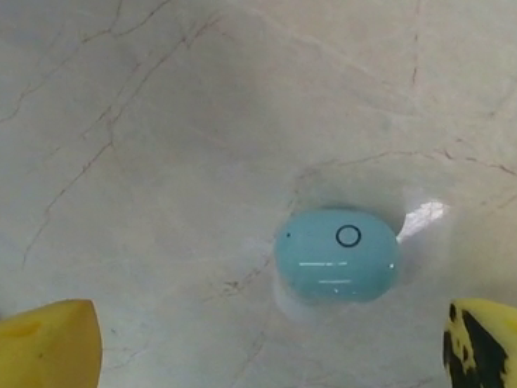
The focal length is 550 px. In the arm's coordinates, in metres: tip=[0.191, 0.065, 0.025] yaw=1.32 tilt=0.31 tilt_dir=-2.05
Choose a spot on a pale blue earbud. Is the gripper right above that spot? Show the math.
Pale blue earbud: at (336, 256)
Where the gripper would land: (283, 297)
Error right in the picture ≈ 0.009 m
Error up in the picture ≈ 0.010 m
Picture right, in the arm's axes = (cos(yaw), sin(yaw)) = (cos(1.32), sin(1.32)) = (0.248, 0.969)
Picture up, in the arm's axes = (-sin(yaw), cos(yaw)) = (-0.969, 0.248)
Move = error right · picture right + error up · picture up = 0.009 · (0.248, 0.969) + 0.010 · (-0.969, 0.248) = (-0.007, 0.011) m
Target = tip + move = (0.191, 0.065) + (-0.007, 0.011) = (0.184, 0.076) m
Length of the move = √((-0.007)² + 0.011²) = 0.013 m
Lined up (within 0.02 m)? 0.013 < 0.02, so yes
